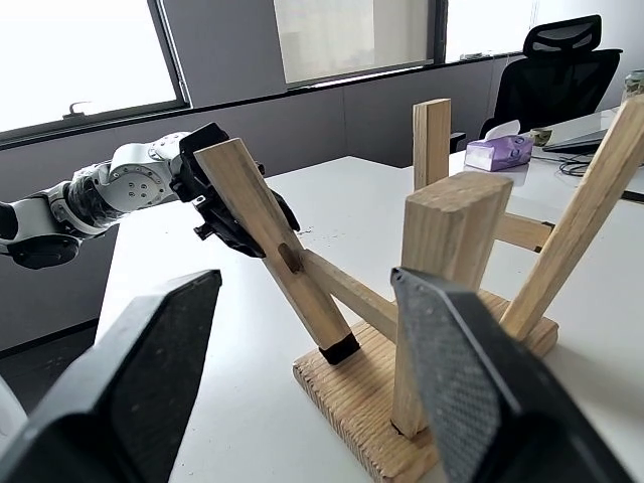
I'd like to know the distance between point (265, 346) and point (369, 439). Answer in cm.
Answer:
17.0
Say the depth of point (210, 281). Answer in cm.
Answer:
9.8
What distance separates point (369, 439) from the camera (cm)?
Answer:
22.2
